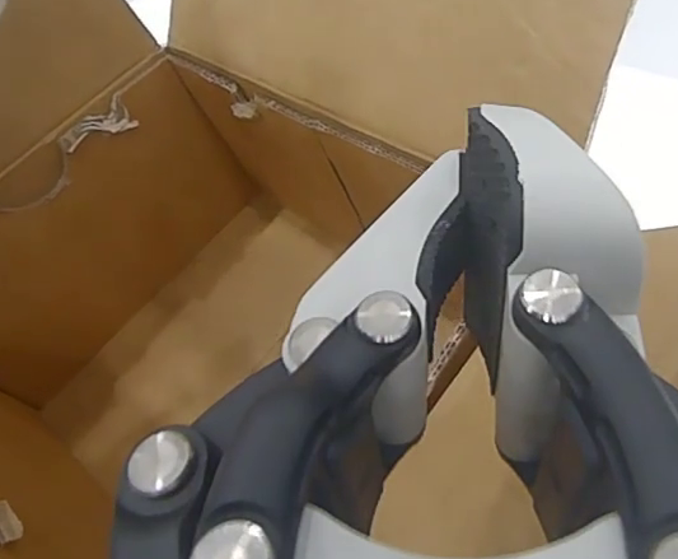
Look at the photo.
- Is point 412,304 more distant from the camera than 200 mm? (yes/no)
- no
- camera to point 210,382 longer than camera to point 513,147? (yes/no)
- yes
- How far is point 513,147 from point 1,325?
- That's roughly 424 mm.
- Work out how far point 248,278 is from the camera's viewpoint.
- Estimated at 501 mm.
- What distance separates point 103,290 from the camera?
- I'd say 488 mm.
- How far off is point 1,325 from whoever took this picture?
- Somewhere near 448 mm.
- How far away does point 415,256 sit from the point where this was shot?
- It's about 102 mm away.
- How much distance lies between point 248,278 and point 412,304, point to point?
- Looks like 417 mm.
